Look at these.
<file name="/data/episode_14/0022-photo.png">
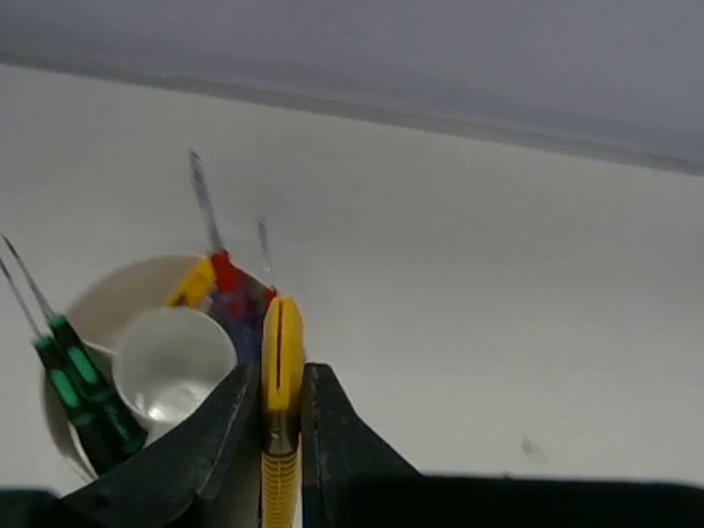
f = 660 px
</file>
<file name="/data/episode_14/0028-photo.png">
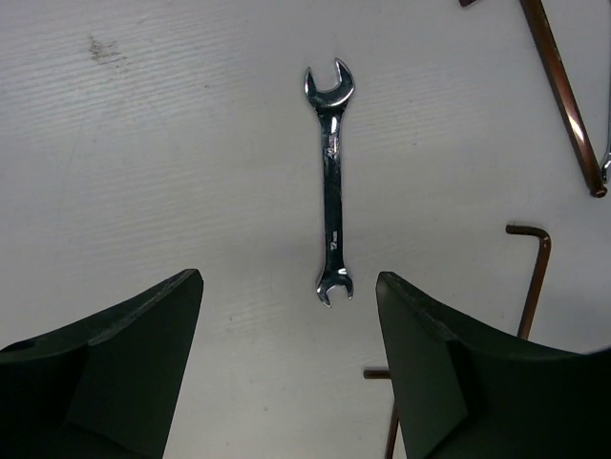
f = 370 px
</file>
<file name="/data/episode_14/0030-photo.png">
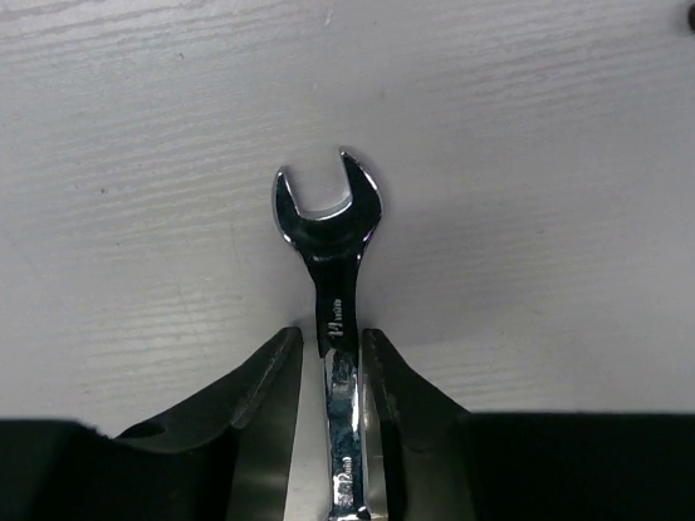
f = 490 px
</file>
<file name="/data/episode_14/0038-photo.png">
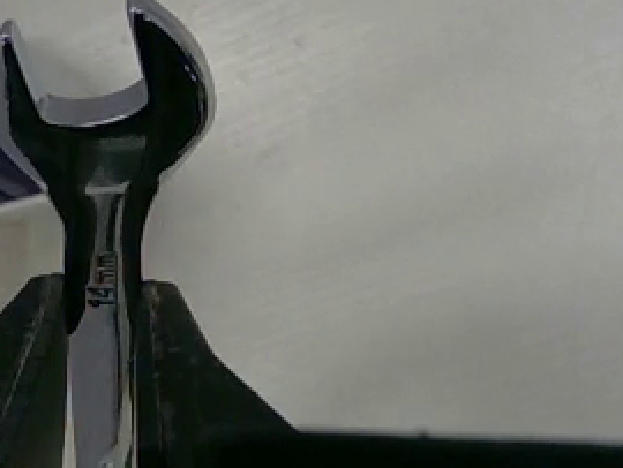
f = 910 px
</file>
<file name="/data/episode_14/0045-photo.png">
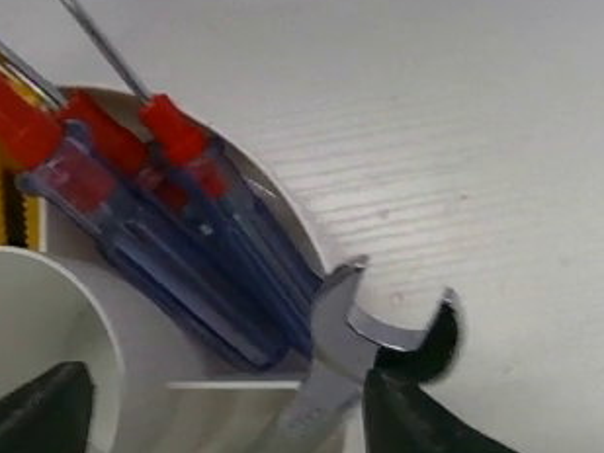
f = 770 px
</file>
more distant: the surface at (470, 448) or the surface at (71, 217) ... surface at (71, 217)
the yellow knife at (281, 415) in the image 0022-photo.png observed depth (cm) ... 13.0
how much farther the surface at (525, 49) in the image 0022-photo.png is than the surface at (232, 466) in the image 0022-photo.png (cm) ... 42.4
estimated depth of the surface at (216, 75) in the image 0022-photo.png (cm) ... 55.4
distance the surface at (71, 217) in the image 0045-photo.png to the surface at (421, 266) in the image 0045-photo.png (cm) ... 13.1
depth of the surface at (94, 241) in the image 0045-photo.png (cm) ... 16.4
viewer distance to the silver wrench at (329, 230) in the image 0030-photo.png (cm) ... 12.9
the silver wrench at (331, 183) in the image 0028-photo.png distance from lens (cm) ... 22.8
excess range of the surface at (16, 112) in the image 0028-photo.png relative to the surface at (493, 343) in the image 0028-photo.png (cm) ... 12.3
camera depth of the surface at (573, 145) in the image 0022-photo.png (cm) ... 59.7
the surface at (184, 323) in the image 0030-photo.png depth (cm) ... 14.0
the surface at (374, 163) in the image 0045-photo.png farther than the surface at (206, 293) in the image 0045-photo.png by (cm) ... 8.9
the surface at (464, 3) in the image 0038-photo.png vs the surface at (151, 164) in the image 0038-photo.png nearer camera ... surface at (151, 164) in the image 0038-photo.png
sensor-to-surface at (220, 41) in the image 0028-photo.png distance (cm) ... 20.2
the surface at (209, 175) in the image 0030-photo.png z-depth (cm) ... 12.4
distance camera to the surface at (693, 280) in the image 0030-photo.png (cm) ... 13.8
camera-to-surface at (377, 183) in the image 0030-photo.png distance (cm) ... 12.6
